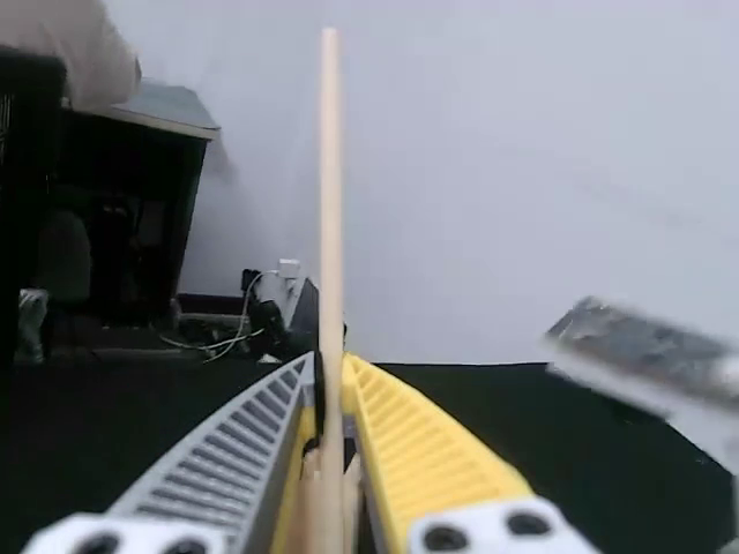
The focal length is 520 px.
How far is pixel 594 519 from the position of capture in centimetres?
45.2

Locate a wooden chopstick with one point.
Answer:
(330,208)

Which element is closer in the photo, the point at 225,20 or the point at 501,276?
the point at 501,276

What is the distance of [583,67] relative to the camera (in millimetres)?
749

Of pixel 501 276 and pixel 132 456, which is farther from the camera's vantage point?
pixel 501 276

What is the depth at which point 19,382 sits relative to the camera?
1.263 feet

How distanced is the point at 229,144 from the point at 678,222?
122.1cm

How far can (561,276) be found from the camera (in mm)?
770

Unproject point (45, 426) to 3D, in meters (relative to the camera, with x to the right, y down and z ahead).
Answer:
(-0.211, 0.106, 0.358)

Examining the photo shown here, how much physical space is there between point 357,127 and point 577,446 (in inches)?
33.85

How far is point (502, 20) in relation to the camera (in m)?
0.873

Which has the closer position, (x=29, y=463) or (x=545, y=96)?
(x=29, y=463)

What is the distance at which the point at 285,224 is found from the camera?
5.208 feet

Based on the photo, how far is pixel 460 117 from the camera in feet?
3.096

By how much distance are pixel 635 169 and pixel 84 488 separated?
69.4 centimetres

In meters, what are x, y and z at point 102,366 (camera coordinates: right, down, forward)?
(-0.207, 0.078, 0.429)

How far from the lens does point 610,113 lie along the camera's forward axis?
0.716 meters

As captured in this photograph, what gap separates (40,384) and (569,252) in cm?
66.4
